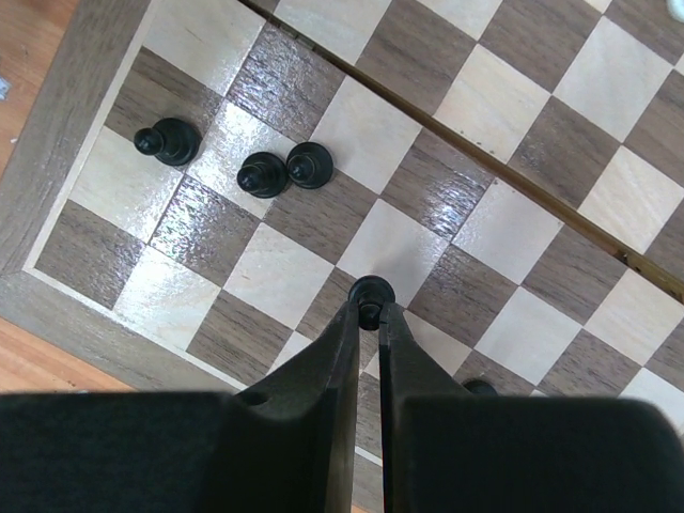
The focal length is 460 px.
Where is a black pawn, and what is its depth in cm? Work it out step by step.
Location: (169, 141)
Edges: (159, 160), (177, 118)
Apparent size = √((177 - 159)² + (160 - 118)²) = 46 px
Actual size ≈ 1.5 cm
Depth = focal length · actual size / apparent size = 460 · 1.5 / 46 = 15.0 cm
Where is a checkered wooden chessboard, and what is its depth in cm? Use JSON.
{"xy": [219, 269], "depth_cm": 16.7}
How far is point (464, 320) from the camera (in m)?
0.173
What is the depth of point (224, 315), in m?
0.171
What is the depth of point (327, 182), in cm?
15.7
